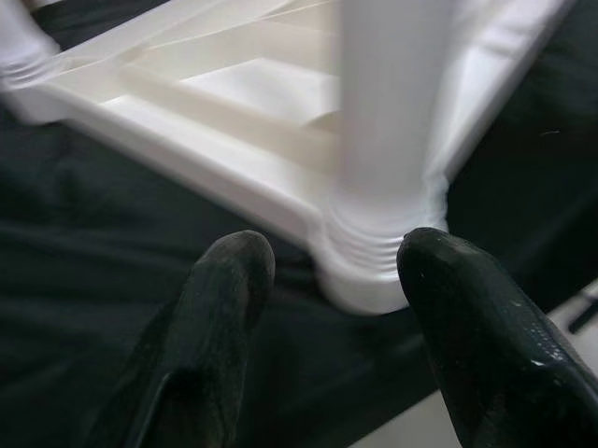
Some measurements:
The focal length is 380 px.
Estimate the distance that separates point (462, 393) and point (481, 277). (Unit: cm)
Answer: Roughly 2.1 centimeters.
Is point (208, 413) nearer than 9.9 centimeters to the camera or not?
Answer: Yes.
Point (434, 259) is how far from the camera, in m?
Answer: Roughly 0.080 meters.
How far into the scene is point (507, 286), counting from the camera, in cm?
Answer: Roughly 6.7 centimeters.
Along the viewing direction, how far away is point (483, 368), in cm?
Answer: Roughly 6.2 centimeters.
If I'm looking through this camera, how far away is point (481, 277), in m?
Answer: Roughly 0.068 meters.
